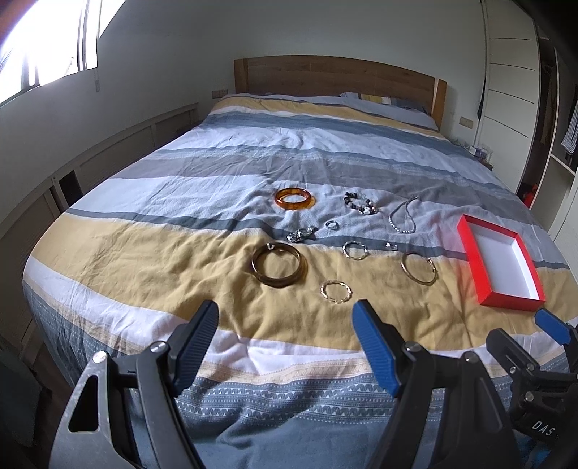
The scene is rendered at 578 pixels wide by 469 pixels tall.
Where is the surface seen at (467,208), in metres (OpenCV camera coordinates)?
(0.472, -0.090, 0.429)

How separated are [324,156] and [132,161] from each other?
1.367 meters

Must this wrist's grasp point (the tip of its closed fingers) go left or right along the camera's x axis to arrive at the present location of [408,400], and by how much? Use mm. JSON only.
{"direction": "right", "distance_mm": 37}

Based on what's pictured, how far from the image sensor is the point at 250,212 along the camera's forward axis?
15.86 inches

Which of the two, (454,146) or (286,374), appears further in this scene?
(454,146)

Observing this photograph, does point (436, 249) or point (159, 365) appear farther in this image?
point (436, 249)

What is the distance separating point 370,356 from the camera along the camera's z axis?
8.6cm

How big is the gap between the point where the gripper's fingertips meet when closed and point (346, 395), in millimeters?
120

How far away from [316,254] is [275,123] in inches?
37.82

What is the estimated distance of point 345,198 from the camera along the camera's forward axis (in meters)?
0.450

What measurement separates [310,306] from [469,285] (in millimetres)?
287

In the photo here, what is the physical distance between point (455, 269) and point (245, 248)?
1.167ft

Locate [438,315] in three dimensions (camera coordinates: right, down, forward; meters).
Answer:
(0.204, 0.098, 0.234)

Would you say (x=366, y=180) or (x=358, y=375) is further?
(x=366, y=180)

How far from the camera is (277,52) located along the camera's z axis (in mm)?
1356

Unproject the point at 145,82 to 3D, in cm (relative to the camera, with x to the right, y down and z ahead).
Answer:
(-102.3, -117.3, 104.7)

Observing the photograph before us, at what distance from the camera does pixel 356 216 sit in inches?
15.89

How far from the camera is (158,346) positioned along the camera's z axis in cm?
6.8

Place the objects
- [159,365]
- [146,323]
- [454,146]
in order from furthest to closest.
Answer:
[454,146] → [146,323] → [159,365]

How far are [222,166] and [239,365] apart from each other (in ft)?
1.711

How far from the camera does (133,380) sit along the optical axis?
55 millimetres

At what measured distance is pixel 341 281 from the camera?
29.4 centimetres

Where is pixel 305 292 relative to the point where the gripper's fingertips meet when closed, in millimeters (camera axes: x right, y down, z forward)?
(24, 29, 148)

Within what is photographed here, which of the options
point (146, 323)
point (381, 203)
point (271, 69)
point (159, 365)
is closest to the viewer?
point (159, 365)

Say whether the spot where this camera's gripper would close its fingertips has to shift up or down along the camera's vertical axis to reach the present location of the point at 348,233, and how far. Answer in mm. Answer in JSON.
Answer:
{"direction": "up", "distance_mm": 50}

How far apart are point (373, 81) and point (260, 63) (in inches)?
37.85

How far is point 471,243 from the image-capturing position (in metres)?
0.310
